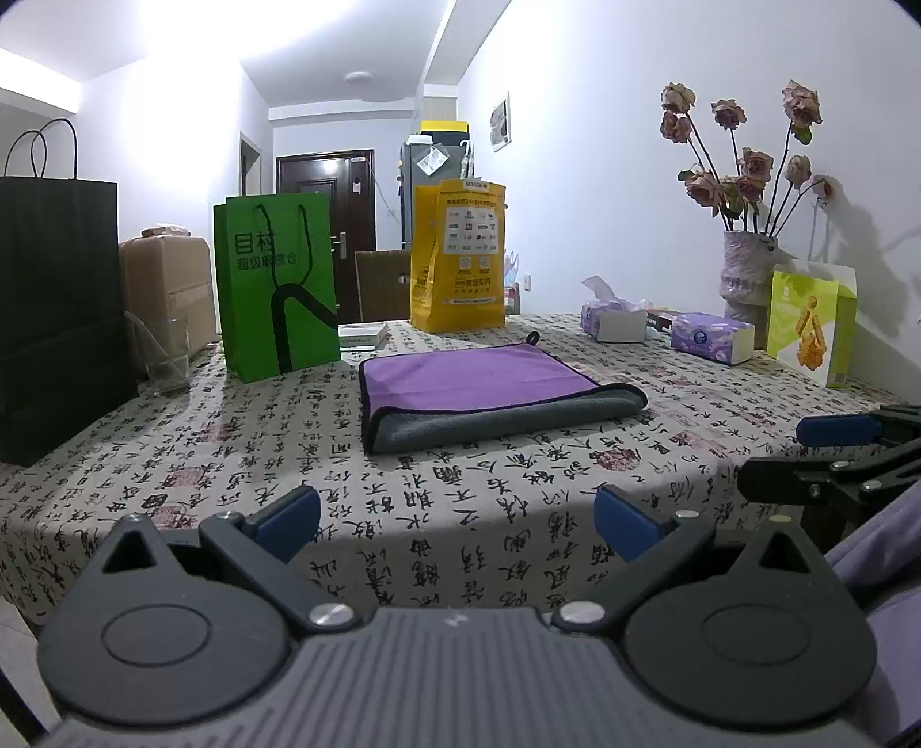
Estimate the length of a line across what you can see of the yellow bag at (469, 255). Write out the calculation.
Real span ≈ 19.3 cm
Endpoints: (412, 255), (504, 256)
Apparent span = √((504 - 412)² + (256 - 255)²) = 92 px
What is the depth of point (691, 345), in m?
0.676
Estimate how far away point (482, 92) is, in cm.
267.0
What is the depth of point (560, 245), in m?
1.856
